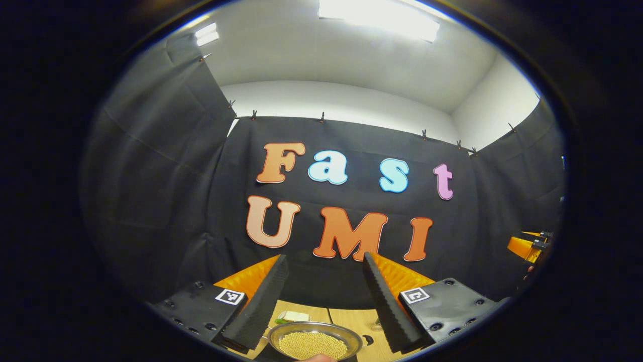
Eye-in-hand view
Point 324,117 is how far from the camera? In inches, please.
About 42.0 inches
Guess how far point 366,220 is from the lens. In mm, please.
About 736 millimeters
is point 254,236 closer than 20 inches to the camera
No
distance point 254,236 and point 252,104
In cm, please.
About 192.9 centimeters
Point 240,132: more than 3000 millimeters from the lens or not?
No
